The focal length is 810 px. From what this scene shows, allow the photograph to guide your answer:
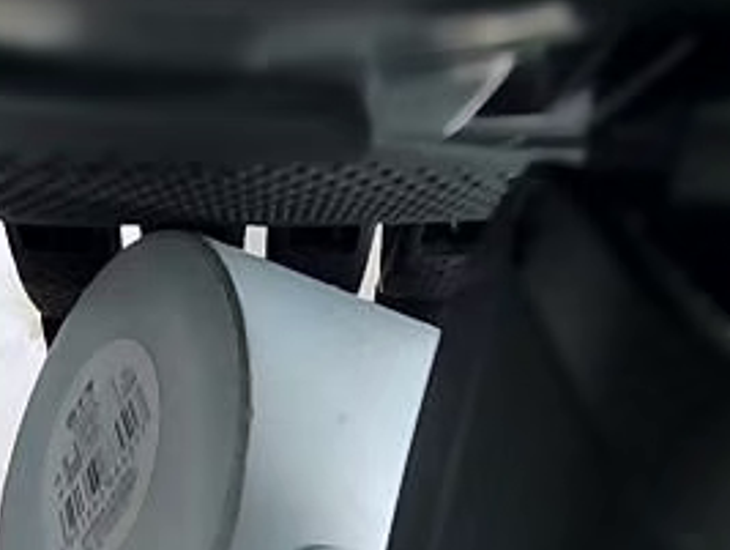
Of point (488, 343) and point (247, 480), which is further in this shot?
point (247, 480)

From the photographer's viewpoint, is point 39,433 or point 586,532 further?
point 39,433

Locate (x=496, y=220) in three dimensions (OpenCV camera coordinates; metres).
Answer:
(0.010, -0.004, 0.066)

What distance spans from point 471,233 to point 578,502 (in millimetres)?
71

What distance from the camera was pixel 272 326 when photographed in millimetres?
96

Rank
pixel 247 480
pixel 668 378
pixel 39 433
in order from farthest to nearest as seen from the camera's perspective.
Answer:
pixel 39 433 > pixel 247 480 > pixel 668 378

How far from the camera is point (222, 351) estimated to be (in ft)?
0.303

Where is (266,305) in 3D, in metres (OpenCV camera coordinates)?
(-0.011, 0.003, 0.098)

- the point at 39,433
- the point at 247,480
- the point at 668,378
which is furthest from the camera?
the point at 39,433

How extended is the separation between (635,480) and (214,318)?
0.187 feet

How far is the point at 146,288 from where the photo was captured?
0.108 metres

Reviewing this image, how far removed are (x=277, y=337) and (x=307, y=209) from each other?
15 mm

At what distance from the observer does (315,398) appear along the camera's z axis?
0.093 metres

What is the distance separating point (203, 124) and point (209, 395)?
3.9cm

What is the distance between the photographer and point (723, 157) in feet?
0.184

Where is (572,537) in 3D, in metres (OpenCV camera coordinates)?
(0.013, 0.017, 0.053)

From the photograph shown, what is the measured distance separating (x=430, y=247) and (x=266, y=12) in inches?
3.01

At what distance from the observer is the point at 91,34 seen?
0.173 feet

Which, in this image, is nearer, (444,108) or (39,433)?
(444,108)

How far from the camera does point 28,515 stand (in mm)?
114

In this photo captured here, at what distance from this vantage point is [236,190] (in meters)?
0.085

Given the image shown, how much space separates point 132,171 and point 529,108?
3.6 centimetres

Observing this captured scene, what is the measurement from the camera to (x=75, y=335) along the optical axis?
0.120m
